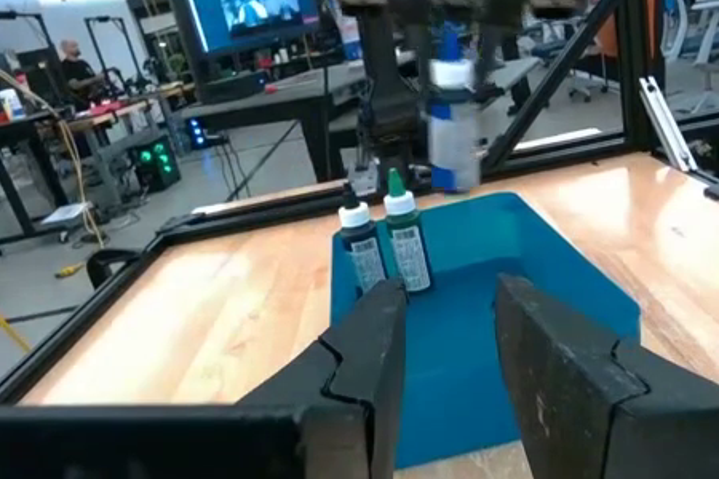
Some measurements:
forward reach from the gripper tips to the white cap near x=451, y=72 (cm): 27.4
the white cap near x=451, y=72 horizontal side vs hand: right
